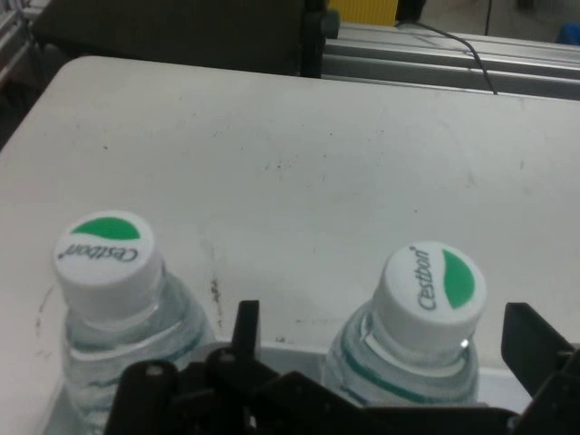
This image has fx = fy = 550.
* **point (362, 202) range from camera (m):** 0.44
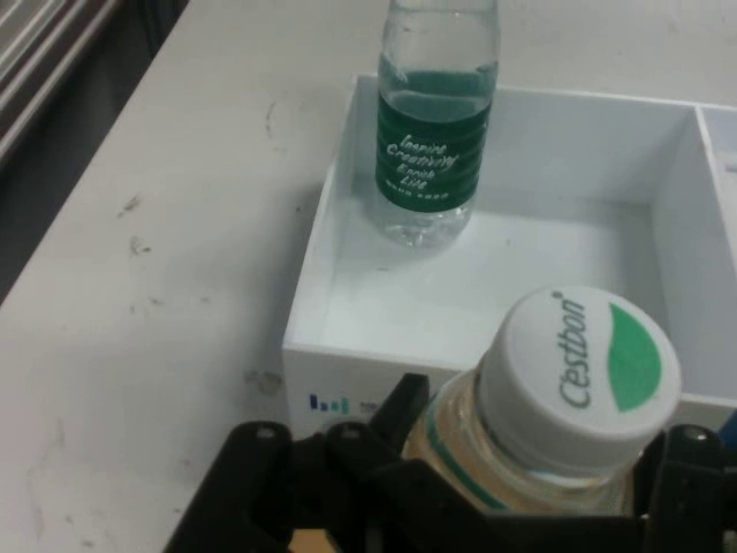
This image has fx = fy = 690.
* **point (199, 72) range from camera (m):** 0.53
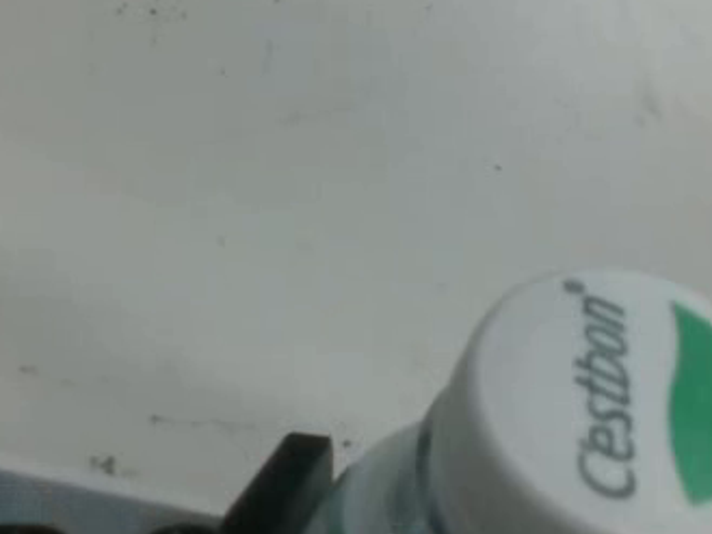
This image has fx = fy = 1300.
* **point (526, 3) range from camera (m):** 0.45
